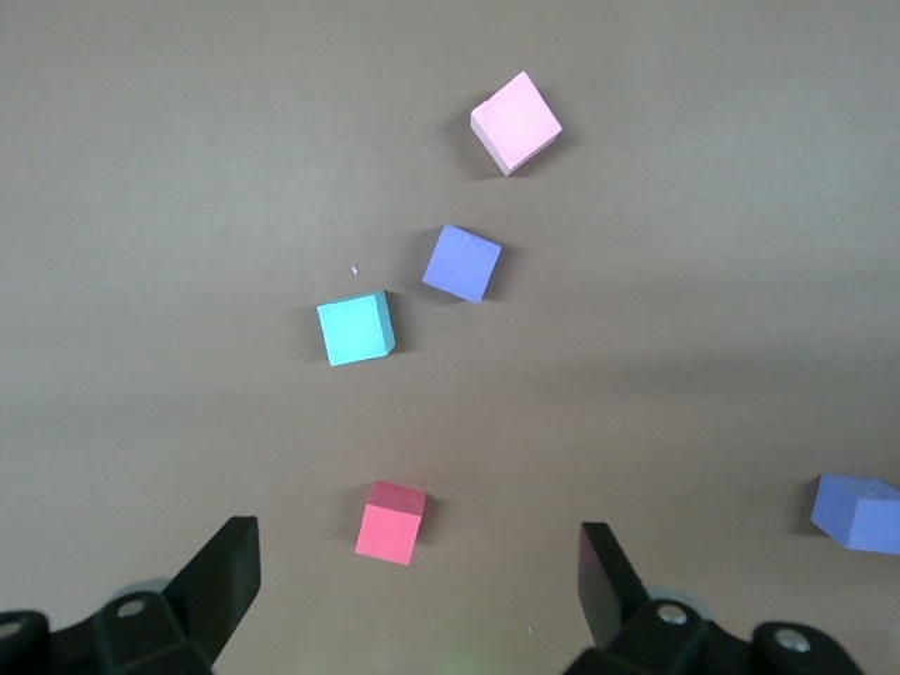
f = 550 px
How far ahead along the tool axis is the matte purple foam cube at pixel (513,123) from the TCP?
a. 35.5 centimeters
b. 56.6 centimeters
a
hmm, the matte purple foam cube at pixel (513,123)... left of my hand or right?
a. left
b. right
b
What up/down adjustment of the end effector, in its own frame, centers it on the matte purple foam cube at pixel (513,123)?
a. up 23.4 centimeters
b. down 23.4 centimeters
a
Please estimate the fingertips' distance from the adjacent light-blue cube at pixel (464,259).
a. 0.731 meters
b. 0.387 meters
b
